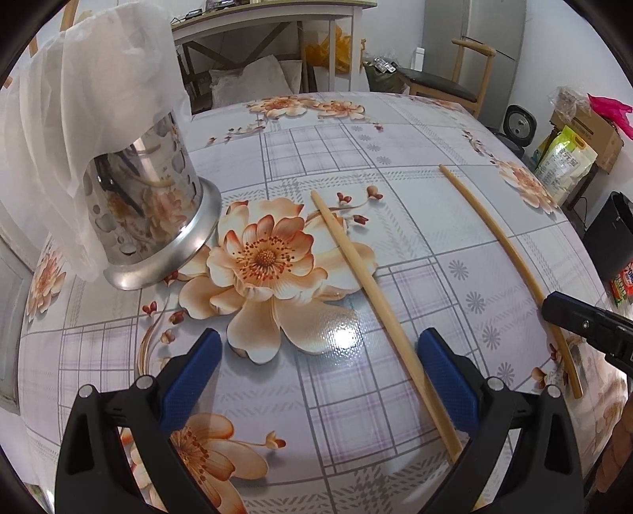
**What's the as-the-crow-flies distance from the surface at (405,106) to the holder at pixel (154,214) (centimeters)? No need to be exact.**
38

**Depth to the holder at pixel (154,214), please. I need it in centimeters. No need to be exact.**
12

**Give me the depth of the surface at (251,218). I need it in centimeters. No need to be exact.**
16

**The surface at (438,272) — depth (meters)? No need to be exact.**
0.14

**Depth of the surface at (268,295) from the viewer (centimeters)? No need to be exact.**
13

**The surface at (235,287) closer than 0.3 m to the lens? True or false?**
true

